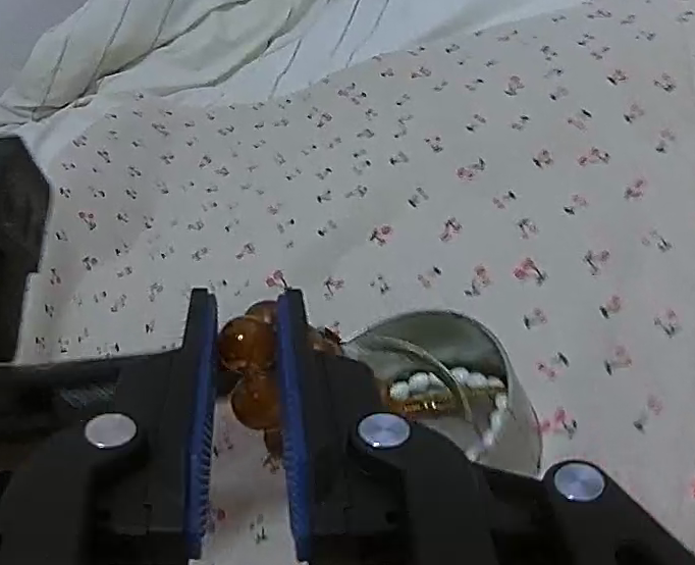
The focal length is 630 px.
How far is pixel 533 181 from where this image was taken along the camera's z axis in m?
0.343

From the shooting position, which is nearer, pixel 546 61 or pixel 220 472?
pixel 220 472

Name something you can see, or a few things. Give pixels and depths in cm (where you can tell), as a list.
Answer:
- amber bead bracelet [244, 361]
- tin [458, 325]: 26.1 cm

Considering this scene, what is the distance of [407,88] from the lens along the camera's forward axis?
488 millimetres

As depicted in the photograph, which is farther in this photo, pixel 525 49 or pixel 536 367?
pixel 525 49

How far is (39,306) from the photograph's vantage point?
492mm

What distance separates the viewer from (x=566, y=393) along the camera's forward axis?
10.03 inches

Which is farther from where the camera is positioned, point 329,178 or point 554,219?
point 329,178

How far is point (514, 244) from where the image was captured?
32.6 centimetres

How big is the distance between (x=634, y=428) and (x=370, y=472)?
0.584ft

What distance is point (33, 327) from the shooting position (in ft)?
1.580

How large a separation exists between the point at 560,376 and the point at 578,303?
3.7 cm

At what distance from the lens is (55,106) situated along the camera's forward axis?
739 millimetres

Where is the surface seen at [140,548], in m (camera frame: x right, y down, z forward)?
(-0.024, 0.034, 0.071)

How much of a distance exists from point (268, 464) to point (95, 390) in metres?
0.159

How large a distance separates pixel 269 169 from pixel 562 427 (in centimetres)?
35.0

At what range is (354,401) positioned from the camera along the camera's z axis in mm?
97

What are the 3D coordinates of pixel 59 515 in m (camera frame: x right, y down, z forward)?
(-0.032, 0.029, 0.066)
